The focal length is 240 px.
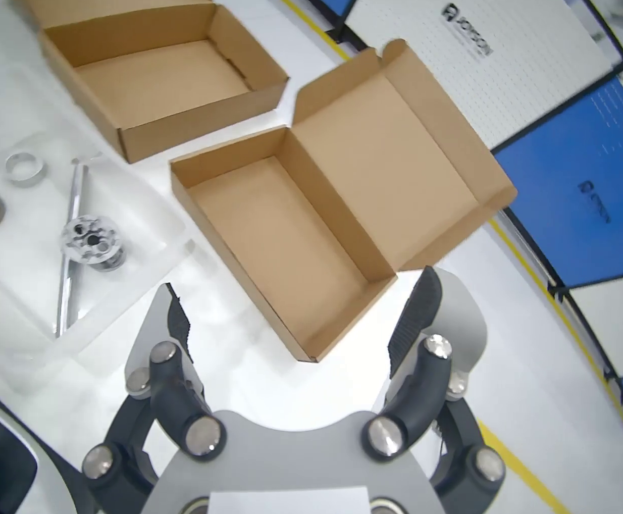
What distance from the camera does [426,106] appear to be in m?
0.409

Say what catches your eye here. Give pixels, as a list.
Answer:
- ring (22, 168)

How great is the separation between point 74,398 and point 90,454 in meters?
0.277

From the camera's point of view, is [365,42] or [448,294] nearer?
[448,294]

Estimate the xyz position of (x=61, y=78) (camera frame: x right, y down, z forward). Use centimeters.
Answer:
(-37.1, -26.5, 31.2)

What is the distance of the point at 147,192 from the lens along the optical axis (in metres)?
0.333

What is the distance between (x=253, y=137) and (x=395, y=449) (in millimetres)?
395

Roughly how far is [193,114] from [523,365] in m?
1.907

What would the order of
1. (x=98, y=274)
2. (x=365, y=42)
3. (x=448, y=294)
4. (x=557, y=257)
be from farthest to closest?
(x=557, y=257) → (x=365, y=42) → (x=98, y=274) → (x=448, y=294)

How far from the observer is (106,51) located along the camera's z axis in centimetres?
35.8

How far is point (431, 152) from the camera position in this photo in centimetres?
41.6

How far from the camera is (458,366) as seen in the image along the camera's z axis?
7.9cm

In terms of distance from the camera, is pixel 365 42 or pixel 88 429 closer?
pixel 88 429

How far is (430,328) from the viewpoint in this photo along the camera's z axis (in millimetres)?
81

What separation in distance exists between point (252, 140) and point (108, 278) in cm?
27.1

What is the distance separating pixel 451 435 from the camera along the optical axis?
2.84 inches

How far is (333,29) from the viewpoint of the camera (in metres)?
1.351

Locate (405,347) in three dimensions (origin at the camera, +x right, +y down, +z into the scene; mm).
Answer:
(34, 34, 87)
